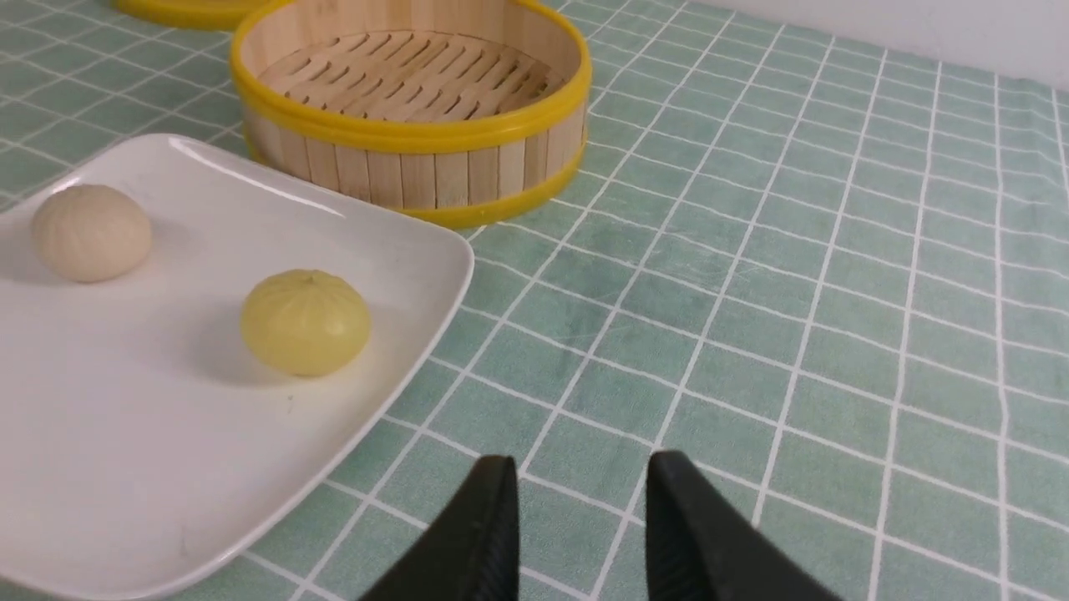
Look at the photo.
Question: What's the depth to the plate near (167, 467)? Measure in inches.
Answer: Approx. 12.2 inches

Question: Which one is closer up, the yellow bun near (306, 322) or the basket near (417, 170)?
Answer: The yellow bun

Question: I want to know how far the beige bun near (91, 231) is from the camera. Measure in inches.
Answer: Approx. 14.5 inches

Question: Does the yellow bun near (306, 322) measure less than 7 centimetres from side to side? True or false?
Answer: True

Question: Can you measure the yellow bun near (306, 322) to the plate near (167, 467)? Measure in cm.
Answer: Approx. 7.9 centimetres

